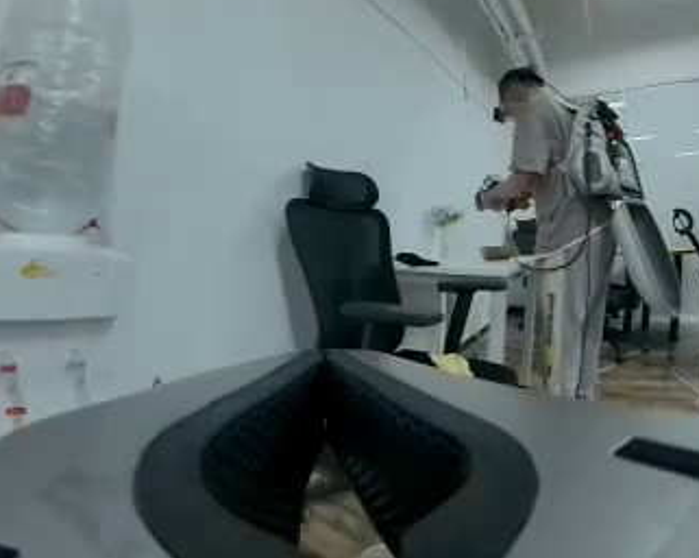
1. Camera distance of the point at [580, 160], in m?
~0.995 m.
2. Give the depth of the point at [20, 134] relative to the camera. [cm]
~32.4 cm.
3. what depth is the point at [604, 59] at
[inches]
~101.5 in.
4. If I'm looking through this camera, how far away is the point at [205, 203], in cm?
~82.6 cm.
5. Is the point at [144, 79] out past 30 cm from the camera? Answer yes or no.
Yes.
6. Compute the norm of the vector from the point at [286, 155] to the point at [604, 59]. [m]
~3.819 m.
